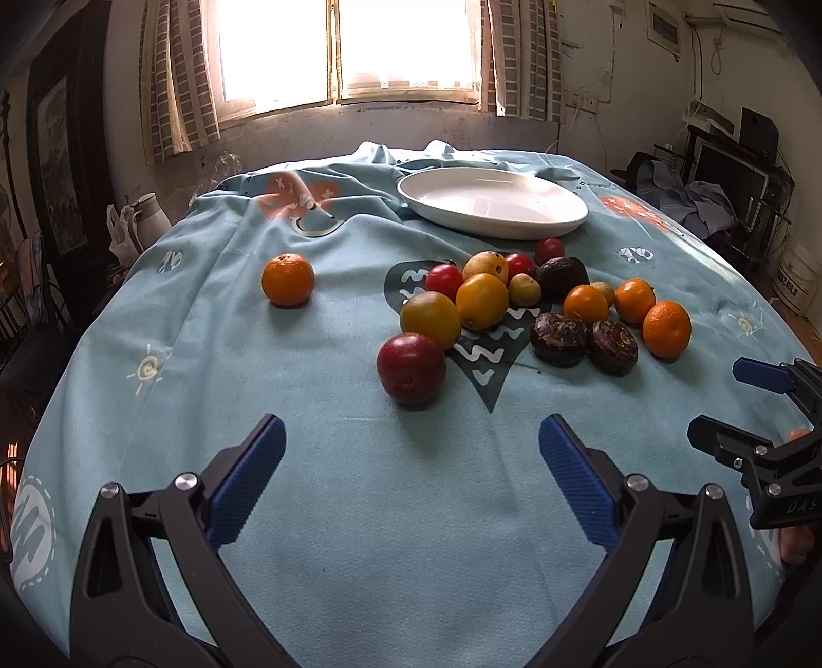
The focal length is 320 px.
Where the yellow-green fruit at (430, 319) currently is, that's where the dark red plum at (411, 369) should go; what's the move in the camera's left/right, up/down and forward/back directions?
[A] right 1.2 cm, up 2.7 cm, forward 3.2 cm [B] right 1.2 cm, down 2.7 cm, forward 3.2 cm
[A] right 1.2 cm, up 2.7 cm, forward 3.2 cm
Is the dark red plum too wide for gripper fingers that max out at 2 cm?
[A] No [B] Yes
[B] Yes
